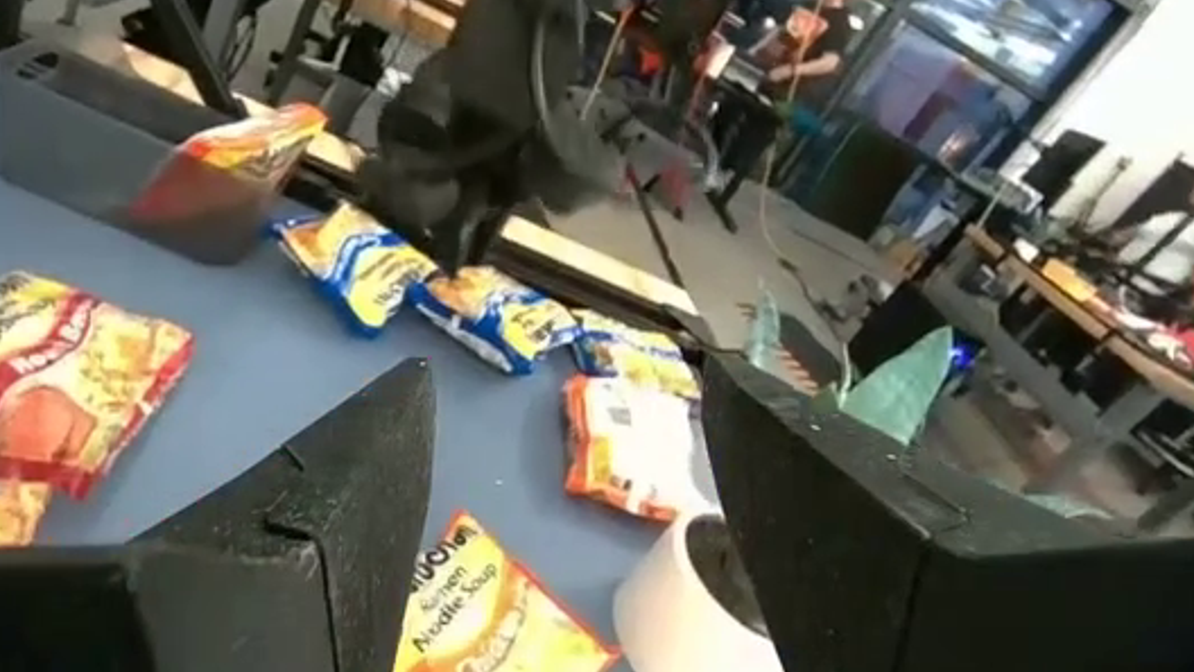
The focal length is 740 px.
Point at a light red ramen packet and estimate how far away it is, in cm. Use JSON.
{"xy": [16, 390], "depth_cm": 33.3}
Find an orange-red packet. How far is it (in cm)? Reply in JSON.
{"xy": [489, 627], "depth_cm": 35.2}
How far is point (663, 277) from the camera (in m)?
3.189
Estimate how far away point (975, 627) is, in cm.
5.4
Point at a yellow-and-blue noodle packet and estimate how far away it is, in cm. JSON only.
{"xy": [489, 311], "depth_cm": 60.9}
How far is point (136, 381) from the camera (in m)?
0.384
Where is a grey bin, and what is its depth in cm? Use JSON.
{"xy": [93, 127], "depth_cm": 48.8}
